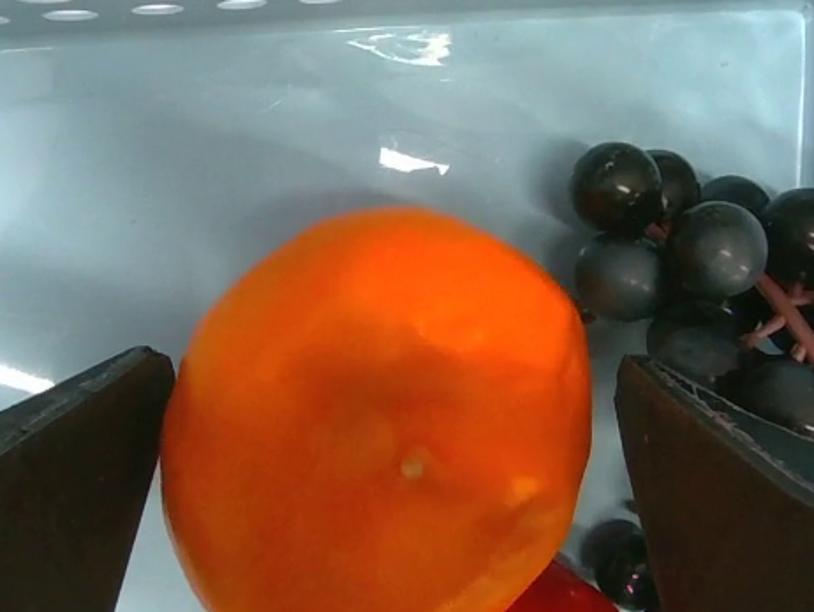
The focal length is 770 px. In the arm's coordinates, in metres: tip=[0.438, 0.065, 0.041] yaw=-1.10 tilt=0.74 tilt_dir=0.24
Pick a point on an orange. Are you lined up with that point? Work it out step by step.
Orange: pixel (374, 448)
Going straight down, the gripper lands at: (389, 367)
Error right in the image ≈ -0.008 m
Error up in the image ≈ -0.004 m
Image right, in the arm's axes = (cos(yaw), sin(yaw)) = (cos(-1.10), sin(-1.10)) = (0.454, -0.891)
Image up, in the arm's axes = (-sin(yaw), cos(yaw)) = (0.891, 0.454)
Move = error right × image right + error up × image up = -0.008 × (0.454, -0.891) + (-0.004) × (0.891, 0.454) = (-0.007, 0.005) m
New position = tip + move = (0.438, 0.065) + (-0.007, 0.005) = (0.431, 0.070) m
Length of the move = √((-0.007)² + 0.005²) = 0.009 m
Lined up (within 0.02 m)? 0.009 < 0.02, so yes
